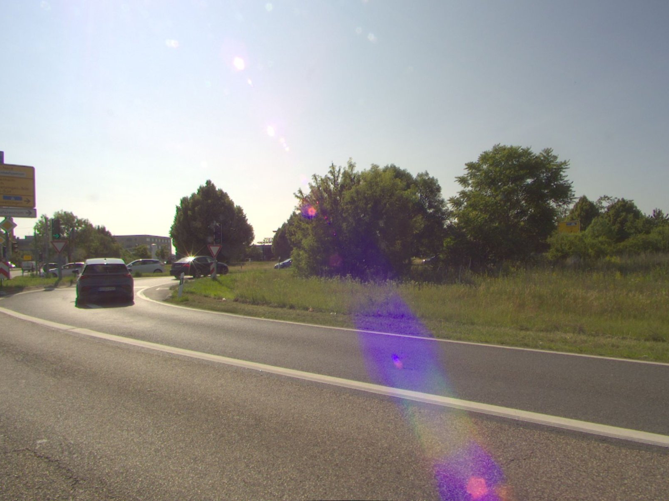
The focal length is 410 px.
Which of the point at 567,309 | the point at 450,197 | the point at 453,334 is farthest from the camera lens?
the point at 450,197

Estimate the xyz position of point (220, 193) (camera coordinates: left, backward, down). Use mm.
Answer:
(13815, -50769, -6693)

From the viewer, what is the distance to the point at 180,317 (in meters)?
10.9

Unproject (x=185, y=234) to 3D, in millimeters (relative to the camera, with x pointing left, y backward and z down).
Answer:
(17446, -48572, -1733)

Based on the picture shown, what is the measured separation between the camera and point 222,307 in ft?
43.0

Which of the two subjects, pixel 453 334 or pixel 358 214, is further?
pixel 358 214

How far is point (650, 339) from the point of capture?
7.89 meters

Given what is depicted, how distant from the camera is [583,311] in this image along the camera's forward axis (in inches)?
430

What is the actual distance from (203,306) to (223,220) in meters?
36.6

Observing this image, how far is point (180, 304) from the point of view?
14.1 m

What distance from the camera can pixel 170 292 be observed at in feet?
55.8

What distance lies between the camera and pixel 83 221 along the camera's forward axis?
64.8 metres

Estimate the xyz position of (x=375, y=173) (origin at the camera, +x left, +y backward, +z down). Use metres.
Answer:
(-2.43, -24.00, -4.36)

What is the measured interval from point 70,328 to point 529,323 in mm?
10410

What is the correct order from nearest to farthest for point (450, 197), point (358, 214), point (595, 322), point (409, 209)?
1. point (595, 322)
2. point (358, 214)
3. point (409, 209)
4. point (450, 197)

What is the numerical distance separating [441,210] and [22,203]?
26298 millimetres

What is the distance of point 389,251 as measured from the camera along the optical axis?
2712 centimetres

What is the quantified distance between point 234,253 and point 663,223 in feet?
179

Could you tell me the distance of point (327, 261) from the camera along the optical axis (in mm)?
23739

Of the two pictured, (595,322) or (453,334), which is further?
(595,322)

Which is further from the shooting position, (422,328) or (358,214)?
(358,214)

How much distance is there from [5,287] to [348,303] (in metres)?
16.1

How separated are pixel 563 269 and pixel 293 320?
2090 cm
